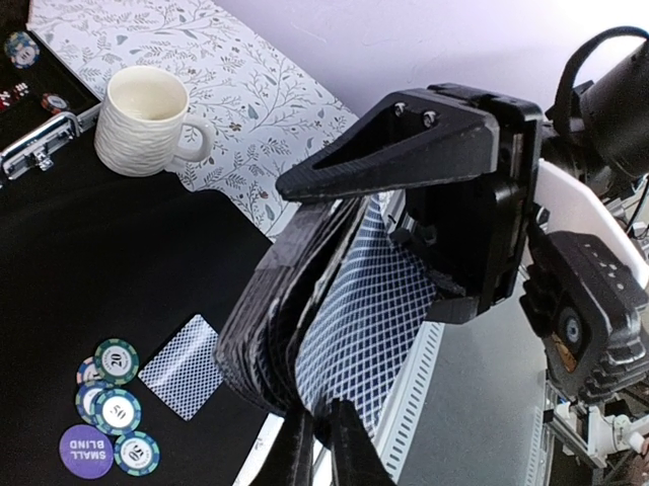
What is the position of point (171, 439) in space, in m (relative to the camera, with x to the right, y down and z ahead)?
(-0.128, 0.173, 0.243)

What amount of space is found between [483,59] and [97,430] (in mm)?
769

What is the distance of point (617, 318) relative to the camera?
64mm

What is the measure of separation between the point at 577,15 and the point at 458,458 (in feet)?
2.489

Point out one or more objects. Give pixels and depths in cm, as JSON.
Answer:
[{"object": "cream mug", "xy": [143, 122], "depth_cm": 28.0}]

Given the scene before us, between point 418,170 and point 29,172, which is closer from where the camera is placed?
point 418,170

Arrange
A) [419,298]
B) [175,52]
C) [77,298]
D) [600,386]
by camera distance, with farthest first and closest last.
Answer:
[175,52]
[77,298]
[419,298]
[600,386]

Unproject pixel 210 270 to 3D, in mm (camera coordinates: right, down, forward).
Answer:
(-112, 33, 337)

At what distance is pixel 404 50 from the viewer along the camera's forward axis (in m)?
0.591

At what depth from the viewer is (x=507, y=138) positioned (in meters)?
0.117

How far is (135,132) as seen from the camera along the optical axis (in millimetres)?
285

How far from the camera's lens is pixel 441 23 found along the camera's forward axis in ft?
1.744

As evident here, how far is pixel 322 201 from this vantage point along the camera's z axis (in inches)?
4.66

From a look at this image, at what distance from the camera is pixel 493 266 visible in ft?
0.457

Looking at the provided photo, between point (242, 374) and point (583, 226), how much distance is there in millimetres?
123

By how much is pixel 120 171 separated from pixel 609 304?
396 mm

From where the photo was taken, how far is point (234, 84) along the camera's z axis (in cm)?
50.2

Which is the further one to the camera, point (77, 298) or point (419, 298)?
point (77, 298)
